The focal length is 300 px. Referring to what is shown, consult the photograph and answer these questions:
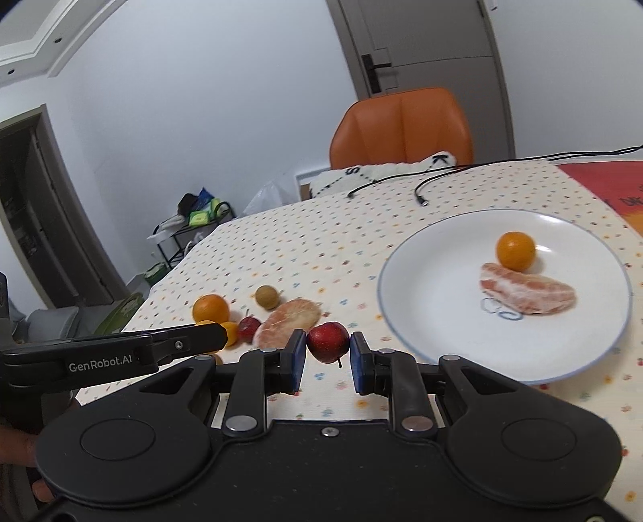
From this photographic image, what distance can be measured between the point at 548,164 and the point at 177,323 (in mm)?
663

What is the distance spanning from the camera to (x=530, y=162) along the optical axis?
18.10 inches

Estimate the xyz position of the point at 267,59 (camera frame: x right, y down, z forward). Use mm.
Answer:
(-369, -1205, 1429)

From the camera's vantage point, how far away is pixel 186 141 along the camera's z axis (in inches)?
69.34

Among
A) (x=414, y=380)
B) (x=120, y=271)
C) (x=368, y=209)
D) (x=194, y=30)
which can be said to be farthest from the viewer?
(x=120, y=271)

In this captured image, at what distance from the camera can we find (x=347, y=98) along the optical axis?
152.6 cm

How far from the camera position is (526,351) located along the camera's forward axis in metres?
0.171

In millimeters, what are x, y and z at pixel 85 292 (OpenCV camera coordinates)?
(-2655, 293, 2448)

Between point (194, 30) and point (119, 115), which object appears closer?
point (194, 30)

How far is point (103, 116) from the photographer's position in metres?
1.660

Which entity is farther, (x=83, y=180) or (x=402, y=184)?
(x=83, y=180)

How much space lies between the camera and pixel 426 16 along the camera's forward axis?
116.5 centimetres

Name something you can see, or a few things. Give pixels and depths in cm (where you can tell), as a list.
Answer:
- small red apple (328, 341): 12.8 cm
- peeled citrus segment (287, 321)
- white plate (422, 281): 25.6 cm
- small round orange (515, 250): 22.2 cm

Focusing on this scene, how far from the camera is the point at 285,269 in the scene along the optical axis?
379mm

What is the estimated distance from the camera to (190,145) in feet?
5.828

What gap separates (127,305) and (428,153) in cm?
265.2

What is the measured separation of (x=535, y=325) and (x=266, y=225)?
47.3 cm

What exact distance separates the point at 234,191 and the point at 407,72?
1341mm
